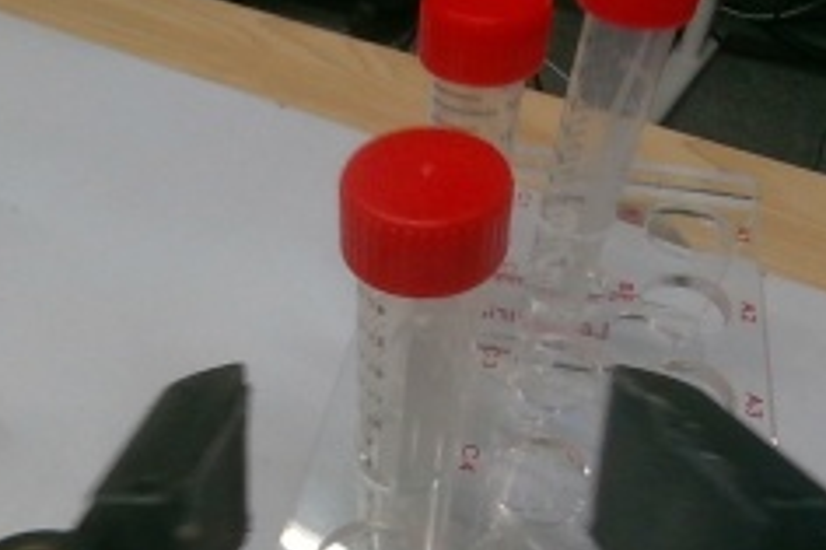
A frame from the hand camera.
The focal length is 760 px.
### How wide must the gripper open to fit around the cap at (425, 183)?
0.8 inches

### How far is the cap at (425, 183) from me, looking through this camera?
3.4 inches

